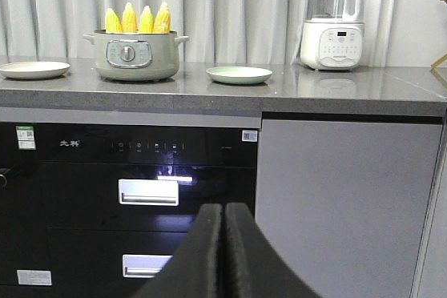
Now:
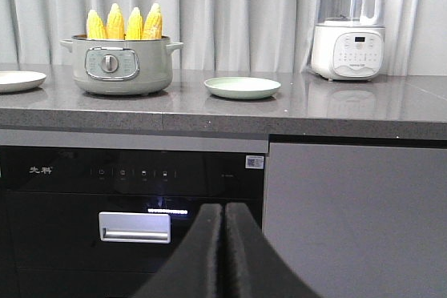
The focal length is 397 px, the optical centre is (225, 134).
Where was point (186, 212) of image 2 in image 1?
[191, 179]
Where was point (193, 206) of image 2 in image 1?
[197, 174]
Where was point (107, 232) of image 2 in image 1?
[125, 197]
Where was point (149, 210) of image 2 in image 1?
[160, 177]
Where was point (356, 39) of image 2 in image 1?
[338, 34]
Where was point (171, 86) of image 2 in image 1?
[177, 74]
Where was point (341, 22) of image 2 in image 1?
[326, 18]
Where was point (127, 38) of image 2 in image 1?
[140, 32]
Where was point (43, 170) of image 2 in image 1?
[71, 143]
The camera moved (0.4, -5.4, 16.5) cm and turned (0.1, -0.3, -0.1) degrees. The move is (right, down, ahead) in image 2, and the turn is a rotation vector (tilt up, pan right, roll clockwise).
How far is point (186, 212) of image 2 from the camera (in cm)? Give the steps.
Match in image 1: (191, 179)
Lens distortion: small
With the camera's turn undone = (191, 179) rotated by (-0.1, 0.3, 0.1) degrees = (193, 180)
Parallax in y = 180 − 212 = -32 px
Pixels from centre = 180 − 134 = 46 px
Depth = (focal length × move down − pixels from centre × move ahead) ÷ parallax = (397 × (-5.4) − 46 × 16.5) ÷ (-32) = (-2143.8 − 759) ÷ (-32) = -2902.8 ÷ (-32) = 90.7 cm
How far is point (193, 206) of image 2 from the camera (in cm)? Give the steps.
Match in image 1: (197, 174)
Lens distortion: small
With the camera's turn undone = (197, 174) rotated by (-0.1, 0.3, 0.1) degrees = (199, 175)
Parallax in y = 175 − 206 = -31 px
Pixels from centre = 175 − 134 = 41 px
Depth = (focal length × move down − pixels from centre × move ahead) ÷ parallax = (397 × (-5.4) − 41 × 16.5) ÷ (-31) = (-2143.8 − 676.5) ÷ (-31) = -2820.3 ÷ (-31) = 91.0 cm
